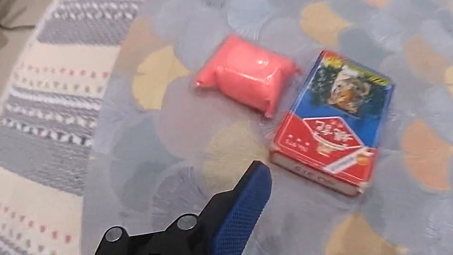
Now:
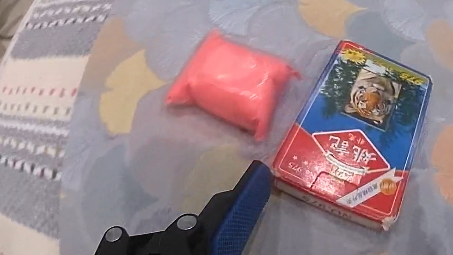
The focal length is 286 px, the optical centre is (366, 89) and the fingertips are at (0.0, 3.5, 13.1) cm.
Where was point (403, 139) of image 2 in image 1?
[372, 124]
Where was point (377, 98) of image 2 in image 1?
[352, 94]
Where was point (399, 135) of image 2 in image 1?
[369, 122]
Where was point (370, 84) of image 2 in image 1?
[347, 83]
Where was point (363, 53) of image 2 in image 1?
[340, 60]
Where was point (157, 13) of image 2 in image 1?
[182, 16]
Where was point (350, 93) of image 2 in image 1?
[330, 89]
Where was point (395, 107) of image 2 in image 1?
[366, 101]
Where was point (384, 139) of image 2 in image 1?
[358, 124]
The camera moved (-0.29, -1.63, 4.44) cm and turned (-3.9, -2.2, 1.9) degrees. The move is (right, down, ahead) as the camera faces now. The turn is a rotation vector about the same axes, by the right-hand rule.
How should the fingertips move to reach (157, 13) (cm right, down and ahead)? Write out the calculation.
In image 1: (182, 16)
Lens distortion: too large to triangulate
Depth ≈ 15.6 cm
Right of the camera ≈ -14.7 cm
Down from the camera ≈ -5.3 cm
Offset = (right, down, depth) − fingertips = (-14.7, -5.3, 15.6) − (0.0, 3.5, 13.1) = (-14.7, -8.8, 2.5) cm
If I closed now, would that point be between the fingertips? no
